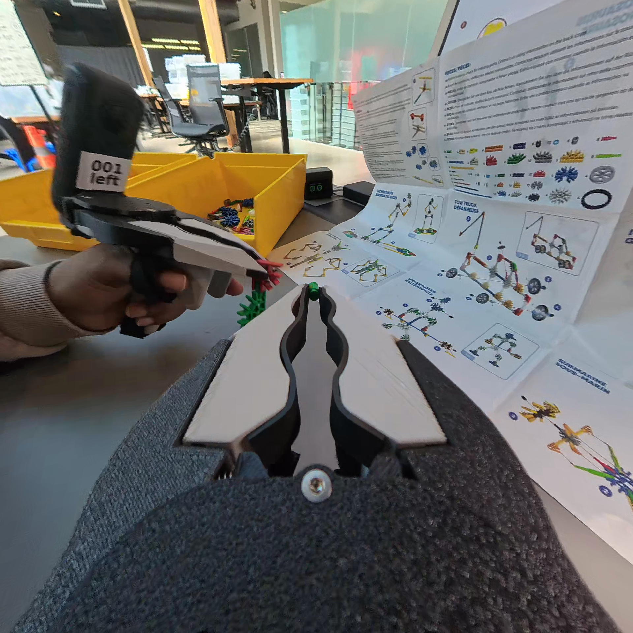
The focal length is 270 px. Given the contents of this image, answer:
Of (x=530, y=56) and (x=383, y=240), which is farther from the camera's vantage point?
(x=383, y=240)

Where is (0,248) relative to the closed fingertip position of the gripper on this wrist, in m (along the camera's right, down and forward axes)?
(-0.569, -0.108, 0.326)

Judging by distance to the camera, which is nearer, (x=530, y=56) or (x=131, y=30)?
(x=530, y=56)

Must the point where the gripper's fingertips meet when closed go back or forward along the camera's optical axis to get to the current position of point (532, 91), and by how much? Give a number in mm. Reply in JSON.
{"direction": "forward", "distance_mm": 78}

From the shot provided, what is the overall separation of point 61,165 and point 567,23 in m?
0.392

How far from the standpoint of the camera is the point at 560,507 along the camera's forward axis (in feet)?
0.564

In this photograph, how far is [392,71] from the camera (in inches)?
144.47

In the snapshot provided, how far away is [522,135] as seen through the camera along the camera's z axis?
252 millimetres

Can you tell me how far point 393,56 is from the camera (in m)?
3.565

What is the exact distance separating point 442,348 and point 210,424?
0.864 feet

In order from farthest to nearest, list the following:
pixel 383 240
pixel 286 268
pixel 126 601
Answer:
pixel 383 240 > pixel 286 268 > pixel 126 601

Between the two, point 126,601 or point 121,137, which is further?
point 121,137

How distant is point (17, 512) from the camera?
178 mm

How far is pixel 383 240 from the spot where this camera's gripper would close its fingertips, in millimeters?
344

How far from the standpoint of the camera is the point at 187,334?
0.303 m

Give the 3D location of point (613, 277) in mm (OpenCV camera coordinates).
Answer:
(261, -35, 234)

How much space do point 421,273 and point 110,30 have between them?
794.2 cm

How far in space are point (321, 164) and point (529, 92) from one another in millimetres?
4254

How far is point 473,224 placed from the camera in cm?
34.5

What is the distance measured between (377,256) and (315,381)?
0.834 ft

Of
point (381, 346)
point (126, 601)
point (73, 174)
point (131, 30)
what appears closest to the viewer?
point (126, 601)

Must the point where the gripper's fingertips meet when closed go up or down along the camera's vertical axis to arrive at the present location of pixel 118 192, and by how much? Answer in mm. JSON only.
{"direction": "up", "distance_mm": 95}

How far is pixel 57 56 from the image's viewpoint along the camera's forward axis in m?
4.561

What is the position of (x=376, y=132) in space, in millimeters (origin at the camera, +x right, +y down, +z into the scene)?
(94, -291, 418)

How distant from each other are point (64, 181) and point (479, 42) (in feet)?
1.244

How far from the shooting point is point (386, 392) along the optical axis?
0.077 meters

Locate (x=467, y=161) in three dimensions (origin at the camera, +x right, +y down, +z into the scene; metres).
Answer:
(0.175, -0.180, 0.307)
